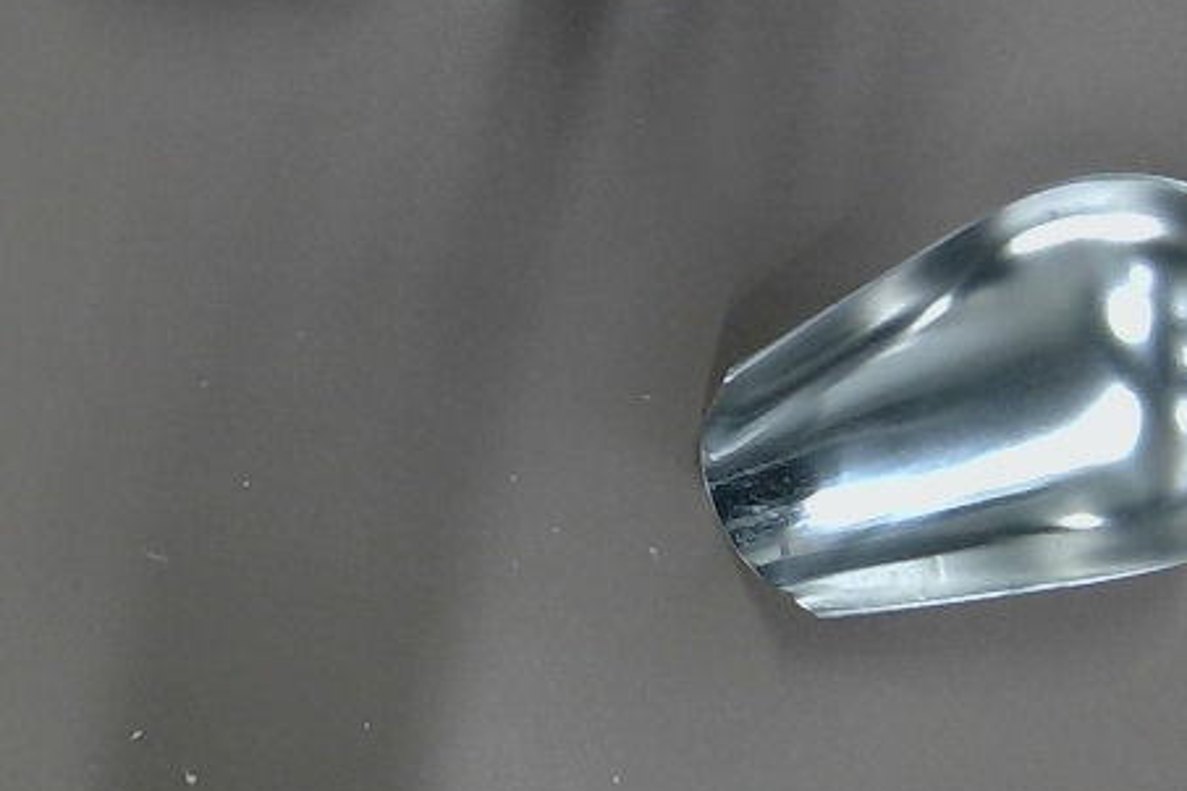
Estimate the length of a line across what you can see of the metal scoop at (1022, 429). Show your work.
Physical size: about 9.2 cm
Edge pixels: (981, 221), (1054, 586)
Size in pixels = sqrt((1054 - 981)^2 + (586 - 221)^2) = 372 px
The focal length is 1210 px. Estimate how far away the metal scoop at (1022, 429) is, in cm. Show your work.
Depth = focal length * physical size / size in pixels = 1210 * 9.2 / 372 = 29.9 cm
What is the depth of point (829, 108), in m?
0.331
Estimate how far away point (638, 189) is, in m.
0.332
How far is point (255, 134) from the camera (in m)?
0.338
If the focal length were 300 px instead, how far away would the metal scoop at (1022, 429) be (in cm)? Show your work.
Depth = focal length * physical size / size in pixels = 300 * 9.2 / 372 = 7.4 cm
